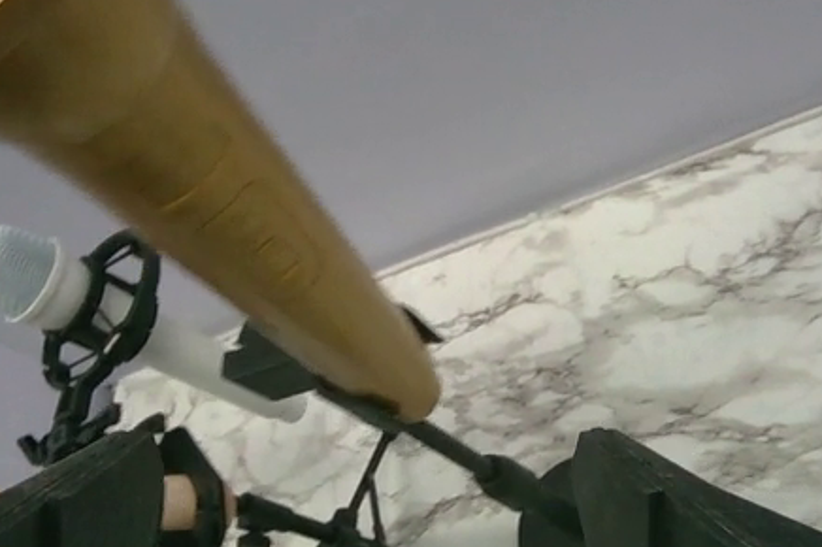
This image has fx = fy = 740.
<question>If a ripple spread out evenly in all directions from the camera, which object would it pass first, the gold microphone at (19,14) or the white microphone at (23,272)?</question>
<answer>The gold microphone.</answer>
<question>Would a gripper entering from the right border of the photo reach the gold microphone at (19,14) sooner than one entering from the left border?</question>
<answer>No.</answer>
<question>Would a gripper nudging the gold microphone at (19,14) straight to the image's closest side edge push it left or right?</question>
<answer>Left.</answer>
<question>After a horizontal flip of this photo, the gripper would be on which side of the white microphone at (23,272): right or left?</question>
<answer>Left.</answer>
